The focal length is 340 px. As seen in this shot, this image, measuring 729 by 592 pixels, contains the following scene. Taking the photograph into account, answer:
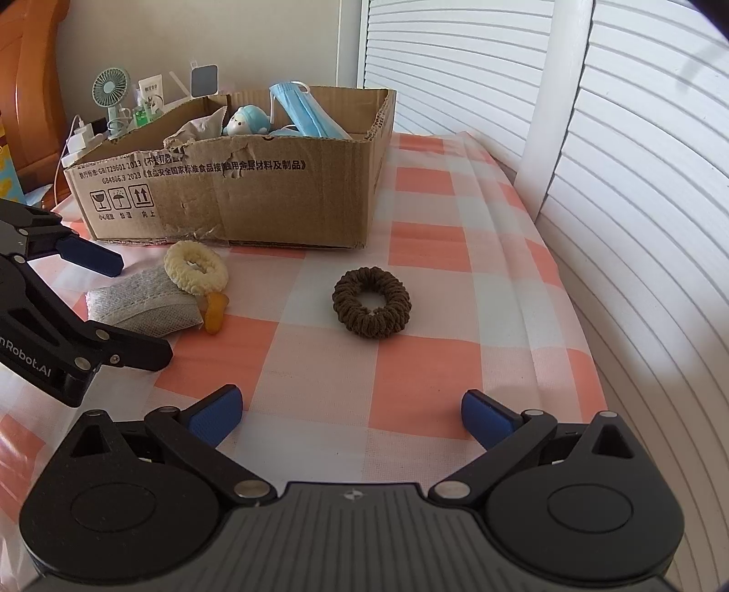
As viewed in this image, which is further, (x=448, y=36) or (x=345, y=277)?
(x=448, y=36)

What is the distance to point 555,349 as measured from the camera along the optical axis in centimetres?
17.1

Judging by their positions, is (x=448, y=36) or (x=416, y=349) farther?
(x=448, y=36)

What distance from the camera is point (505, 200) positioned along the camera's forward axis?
0.965 feet

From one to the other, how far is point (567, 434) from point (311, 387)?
0.11 m

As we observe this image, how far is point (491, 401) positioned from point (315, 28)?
1.05m

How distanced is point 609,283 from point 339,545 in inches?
12.68

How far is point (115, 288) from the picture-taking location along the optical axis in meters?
0.18

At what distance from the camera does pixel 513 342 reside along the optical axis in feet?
0.57

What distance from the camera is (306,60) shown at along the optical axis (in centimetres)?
78.6

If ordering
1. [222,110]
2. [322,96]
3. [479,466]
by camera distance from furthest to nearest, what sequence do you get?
[322,96], [222,110], [479,466]

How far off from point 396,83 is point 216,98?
0.47 metres

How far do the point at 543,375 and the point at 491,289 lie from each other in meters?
0.07

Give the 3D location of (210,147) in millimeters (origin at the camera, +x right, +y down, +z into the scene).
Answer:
(-86, -99, 174)

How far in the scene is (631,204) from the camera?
205 mm

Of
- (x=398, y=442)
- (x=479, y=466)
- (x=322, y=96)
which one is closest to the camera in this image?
(x=479, y=466)

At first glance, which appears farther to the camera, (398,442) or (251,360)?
(251,360)

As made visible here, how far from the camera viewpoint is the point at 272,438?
138 millimetres

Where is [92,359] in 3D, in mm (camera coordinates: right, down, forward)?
(-104, 19, 106)

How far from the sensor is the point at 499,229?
25.7cm

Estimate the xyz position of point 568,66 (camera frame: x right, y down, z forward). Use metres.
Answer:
(0.206, -0.236, 0.210)

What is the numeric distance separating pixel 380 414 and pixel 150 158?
21.2 cm

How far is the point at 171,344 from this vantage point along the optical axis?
0.17 m
